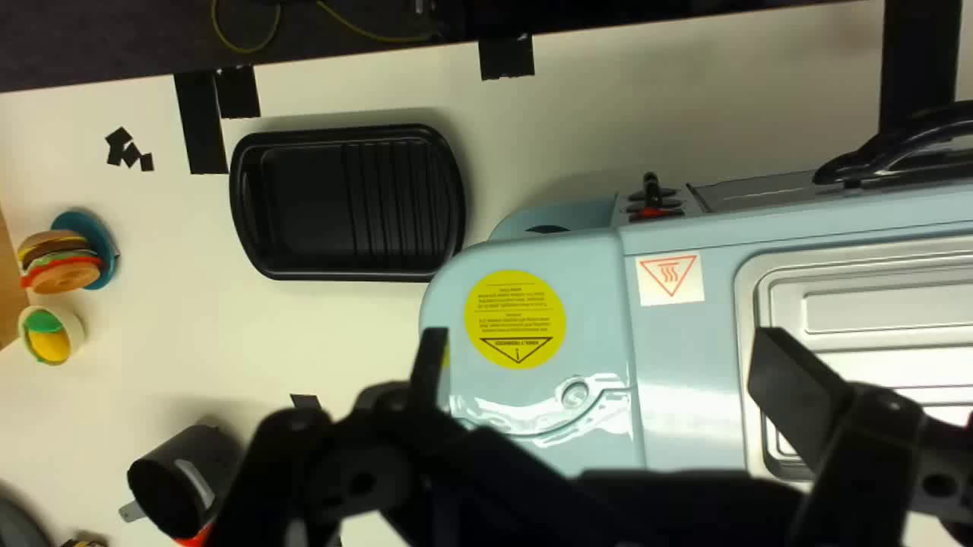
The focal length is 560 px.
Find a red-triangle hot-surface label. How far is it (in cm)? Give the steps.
Pixel: (671, 279)
Opposite edges: (637, 282), (702, 276)
Size in the image = √((702 - 637)² + (282 - 276)²) = 65 px
Real size ≈ 3.6 cm
Depth = focal length × real size / size in the image = 560 × 3.6 / 65 = 31.0 cm
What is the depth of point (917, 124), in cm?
28.5
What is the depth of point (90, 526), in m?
0.860
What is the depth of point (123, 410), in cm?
76.7
